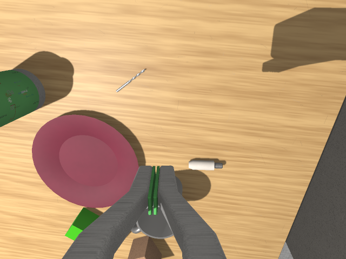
### Is the separation between point [338, 190] and the camera under 30 cm? Reply YES or NO.
NO

### Give me the direct distance from the plug @ [204, 165] to the box @ [144, 249].
21.0 cm

### Give an estimate of the distance between the plate @ [84, 160] and point [28, 233].
25.3 cm

### Depth check: which is nearer the camera, the plug @ [204, 165] or the box @ [144, 249]?
The plug

### I want to know how far point [28, 233] is from the camera.
46.5 cm

### distance camera the plate @ [84, 160]
37.2 cm

